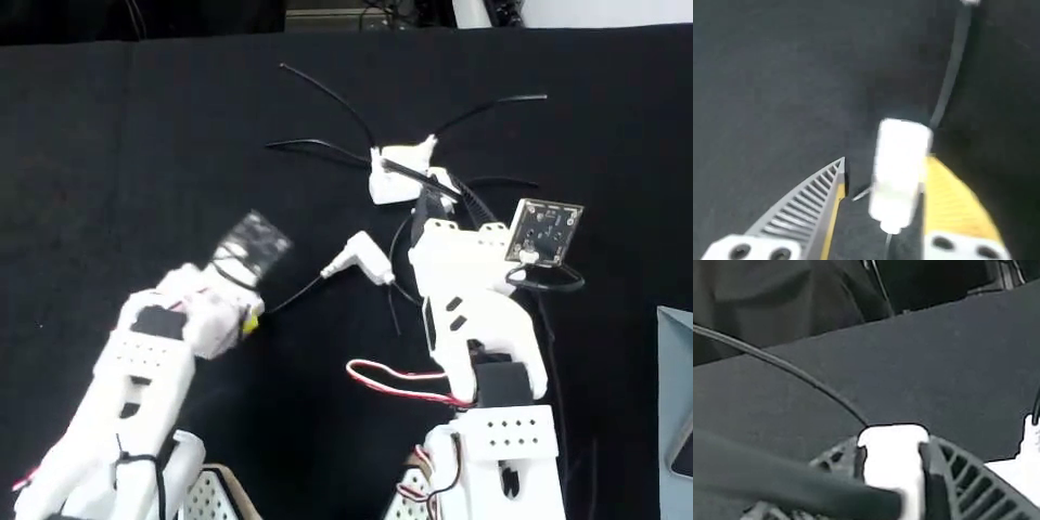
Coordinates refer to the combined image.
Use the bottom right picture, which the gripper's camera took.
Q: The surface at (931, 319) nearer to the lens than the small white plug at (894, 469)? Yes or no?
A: no
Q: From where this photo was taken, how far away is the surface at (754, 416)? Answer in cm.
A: 43.0 cm
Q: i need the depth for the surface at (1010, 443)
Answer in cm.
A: 32.6 cm
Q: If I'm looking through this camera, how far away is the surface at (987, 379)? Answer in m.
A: 0.373 m
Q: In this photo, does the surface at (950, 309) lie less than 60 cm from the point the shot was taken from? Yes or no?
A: yes
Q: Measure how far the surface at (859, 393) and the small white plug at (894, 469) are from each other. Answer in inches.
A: 11.2 in
